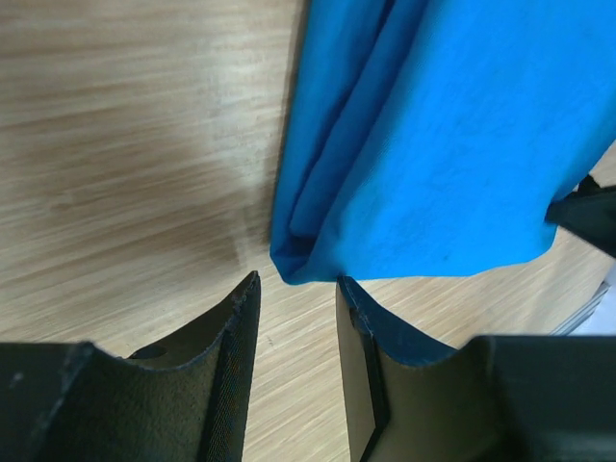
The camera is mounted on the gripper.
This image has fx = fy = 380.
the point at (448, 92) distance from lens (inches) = 6
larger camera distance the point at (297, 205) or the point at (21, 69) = point at (297, 205)
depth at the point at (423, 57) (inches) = 5
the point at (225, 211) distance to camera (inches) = 5
